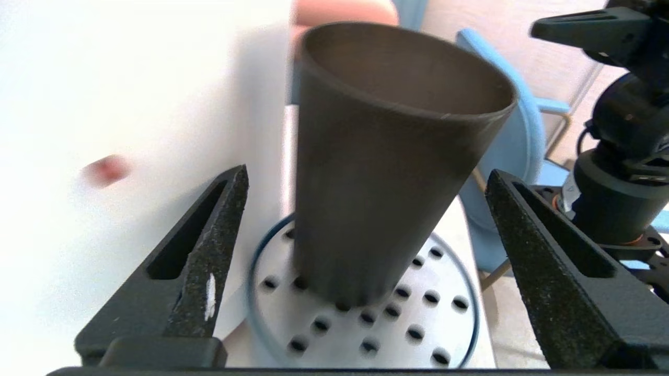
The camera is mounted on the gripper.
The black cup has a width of 2.8 inches.
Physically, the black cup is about 4.7 inches in length.
